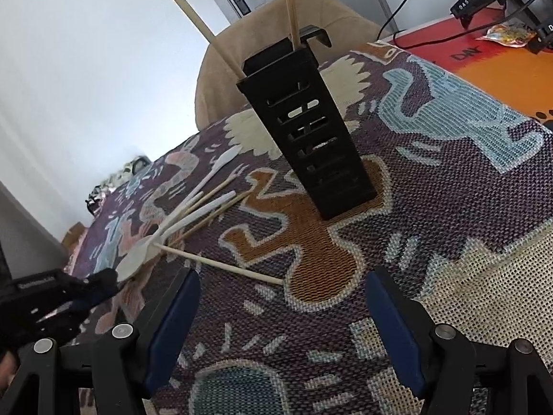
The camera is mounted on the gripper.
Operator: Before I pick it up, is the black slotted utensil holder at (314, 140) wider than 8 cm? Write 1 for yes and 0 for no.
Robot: 0
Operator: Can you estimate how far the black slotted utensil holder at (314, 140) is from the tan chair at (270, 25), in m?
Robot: 0.620
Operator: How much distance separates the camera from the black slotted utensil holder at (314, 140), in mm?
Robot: 184
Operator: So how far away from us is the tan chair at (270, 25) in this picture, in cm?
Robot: 65.8
